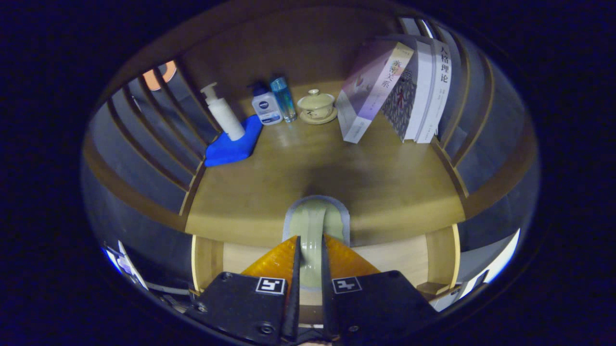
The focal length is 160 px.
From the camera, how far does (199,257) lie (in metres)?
0.212

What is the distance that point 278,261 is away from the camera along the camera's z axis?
3.46 inches

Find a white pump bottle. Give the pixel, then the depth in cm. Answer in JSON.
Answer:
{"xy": [224, 113], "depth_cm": 28.8}

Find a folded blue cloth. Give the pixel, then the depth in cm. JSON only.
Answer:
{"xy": [231, 146], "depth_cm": 32.2}

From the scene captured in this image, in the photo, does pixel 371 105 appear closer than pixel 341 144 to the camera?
Yes

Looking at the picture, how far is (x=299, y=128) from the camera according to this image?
13.28 inches

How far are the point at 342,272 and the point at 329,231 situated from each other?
0.058m

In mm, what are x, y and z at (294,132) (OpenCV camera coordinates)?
(-40, -107, 329)

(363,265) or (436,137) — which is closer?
(363,265)

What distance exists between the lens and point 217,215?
22.9 centimetres

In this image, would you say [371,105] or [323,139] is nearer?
[371,105]

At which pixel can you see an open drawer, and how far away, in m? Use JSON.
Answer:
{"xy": [409, 260], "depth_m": 0.221}

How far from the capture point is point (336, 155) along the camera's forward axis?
260 mm

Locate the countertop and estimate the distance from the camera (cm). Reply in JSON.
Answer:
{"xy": [385, 187], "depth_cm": 20.2}

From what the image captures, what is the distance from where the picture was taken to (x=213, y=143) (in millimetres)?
333

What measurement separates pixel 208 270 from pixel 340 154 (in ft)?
1.346

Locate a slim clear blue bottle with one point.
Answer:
(282, 98)

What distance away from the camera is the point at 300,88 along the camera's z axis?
12.41 inches

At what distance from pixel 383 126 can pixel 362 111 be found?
0.113 meters

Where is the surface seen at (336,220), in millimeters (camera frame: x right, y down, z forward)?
(23, 50, 139)

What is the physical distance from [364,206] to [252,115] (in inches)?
15.45

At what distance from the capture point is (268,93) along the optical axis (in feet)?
0.991
